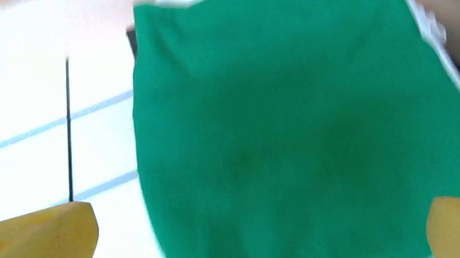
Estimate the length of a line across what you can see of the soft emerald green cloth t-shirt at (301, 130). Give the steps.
Real size ≈ 20.4 cm
Edges: (144, 195), (446, 72)
Size in the image = √((446 - 144)² + (195 - 72)²) = 326 px
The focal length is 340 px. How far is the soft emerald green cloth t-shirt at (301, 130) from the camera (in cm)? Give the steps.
Distance from the camera = focal length · real size / size in the image = 340 · 20.4 / 326 = 21.3 cm
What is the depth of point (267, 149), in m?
0.209
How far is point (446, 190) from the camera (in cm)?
18.8
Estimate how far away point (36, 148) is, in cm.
35.0
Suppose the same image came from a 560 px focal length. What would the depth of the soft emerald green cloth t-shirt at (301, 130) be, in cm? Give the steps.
Distance from the camera = focal length · real size / size in the image = 560 · 20.4 / 326 = 35.0 cm
